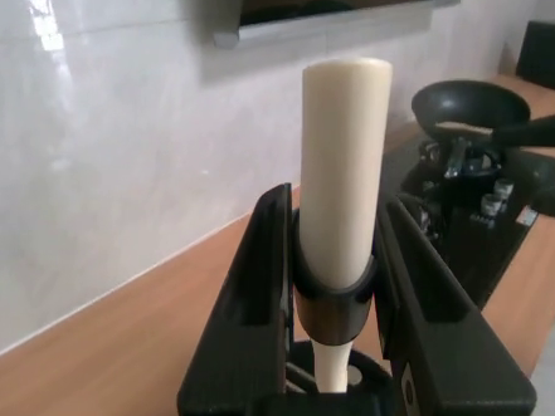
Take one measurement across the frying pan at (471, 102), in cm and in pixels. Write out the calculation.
True span ≈ 25.6 cm
Edges: (412, 105), (525, 101)
Apparent span = √((525 − 412)² + (105 − 101)²) = 113 px
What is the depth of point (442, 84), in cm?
105.6
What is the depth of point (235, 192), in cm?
80.3
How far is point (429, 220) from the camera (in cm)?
75.8
